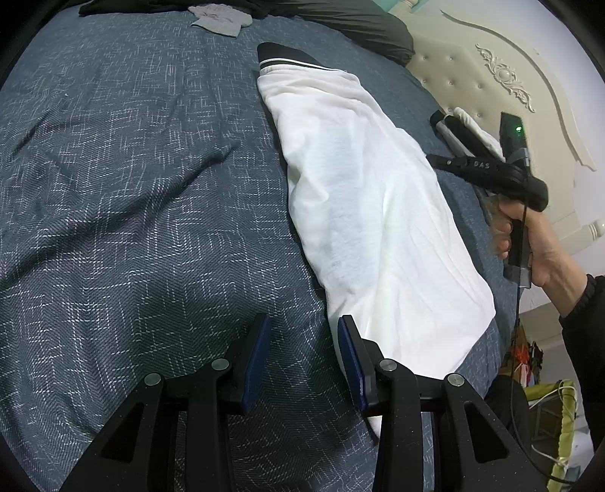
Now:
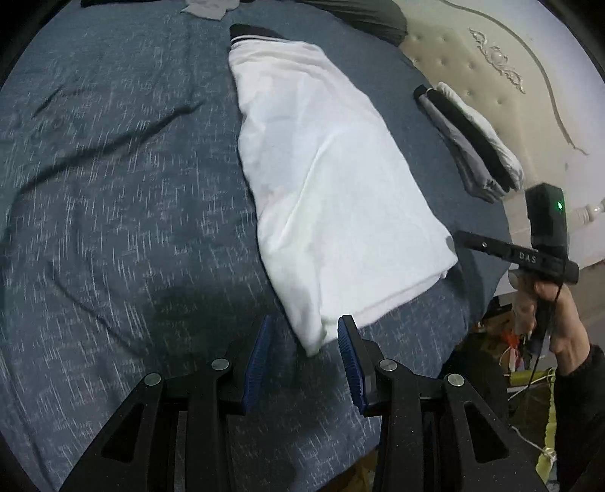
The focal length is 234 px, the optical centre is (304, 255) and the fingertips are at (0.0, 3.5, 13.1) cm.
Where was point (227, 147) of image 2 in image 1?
[275, 213]
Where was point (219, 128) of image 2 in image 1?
[262, 186]
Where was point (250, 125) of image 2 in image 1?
[304, 185]
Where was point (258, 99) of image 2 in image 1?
[308, 148]
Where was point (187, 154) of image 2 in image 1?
[228, 228]
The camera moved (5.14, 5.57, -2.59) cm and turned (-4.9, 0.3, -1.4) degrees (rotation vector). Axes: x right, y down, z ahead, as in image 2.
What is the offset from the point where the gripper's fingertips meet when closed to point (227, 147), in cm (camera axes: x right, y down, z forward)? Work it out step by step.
Match in image 1: (275, 213)
Lens distortion: too large to triangulate
Depth by eye ≈ 19.3 cm
Right of the camera ≈ -7.2 cm
Down from the camera ≈ -10.1 cm
From the fingertips = (right, down, depth) − fingertips = (-7.2, -10.1, 19.3) − (0.0, 3.5, 13.1) = (-7.2, -13.6, 6.2) cm
Between the fingers? no
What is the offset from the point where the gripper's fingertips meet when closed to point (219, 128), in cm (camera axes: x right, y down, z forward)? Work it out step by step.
Match in image 1: (262, 186)
Lens distortion: too large to triangulate
Depth by eye ≈ 19.7 cm
Right of the camera ≈ -8.4 cm
Down from the camera ≈ -12.6 cm
From the fingertips = (right, down, depth) − fingertips = (-8.4, -12.6, 19.7) − (0.0, 3.5, 13.1) = (-8.4, -16.1, 6.6) cm
Between the fingers? no
